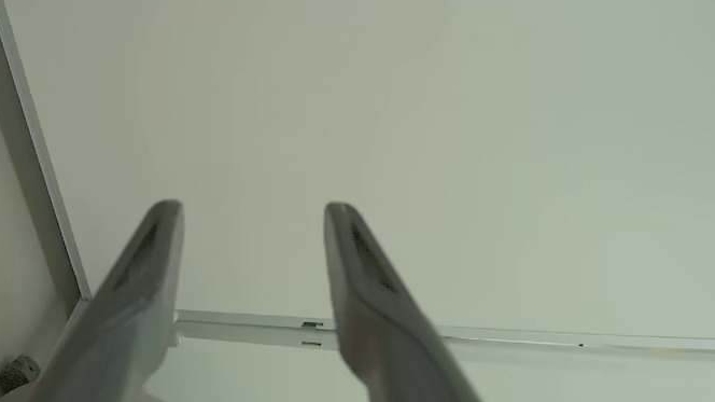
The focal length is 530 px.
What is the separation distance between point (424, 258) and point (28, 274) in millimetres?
657

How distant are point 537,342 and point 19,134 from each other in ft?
3.028

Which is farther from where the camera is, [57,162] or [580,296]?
[580,296]

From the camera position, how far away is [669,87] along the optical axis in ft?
2.259

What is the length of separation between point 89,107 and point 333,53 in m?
0.346

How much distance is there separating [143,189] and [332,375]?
1.685 ft

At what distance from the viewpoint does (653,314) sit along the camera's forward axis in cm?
91.5

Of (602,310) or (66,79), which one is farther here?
(602,310)

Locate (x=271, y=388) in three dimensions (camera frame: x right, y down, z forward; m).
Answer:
(-0.166, 0.373, 1.042)

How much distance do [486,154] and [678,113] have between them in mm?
218

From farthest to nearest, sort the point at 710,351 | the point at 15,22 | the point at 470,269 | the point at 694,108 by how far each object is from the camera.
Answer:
the point at 710,351, the point at 470,269, the point at 694,108, the point at 15,22

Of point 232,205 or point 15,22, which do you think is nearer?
point 15,22

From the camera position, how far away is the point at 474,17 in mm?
637

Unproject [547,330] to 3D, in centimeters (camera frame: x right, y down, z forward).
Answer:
(30.4, 21.0, 94.3)

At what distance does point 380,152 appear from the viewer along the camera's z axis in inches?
29.29

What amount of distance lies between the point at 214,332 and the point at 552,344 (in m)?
0.578

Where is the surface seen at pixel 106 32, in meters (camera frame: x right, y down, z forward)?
(-0.317, -0.219, 0.622)

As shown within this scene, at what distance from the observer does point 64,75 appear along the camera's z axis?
650 mm

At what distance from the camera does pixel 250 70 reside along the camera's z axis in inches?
26.19

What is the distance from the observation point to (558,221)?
31.88 inches

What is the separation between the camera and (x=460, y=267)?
865mm

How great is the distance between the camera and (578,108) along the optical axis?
0.706 meters

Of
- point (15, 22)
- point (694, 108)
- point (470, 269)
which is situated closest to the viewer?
point (15, 22)
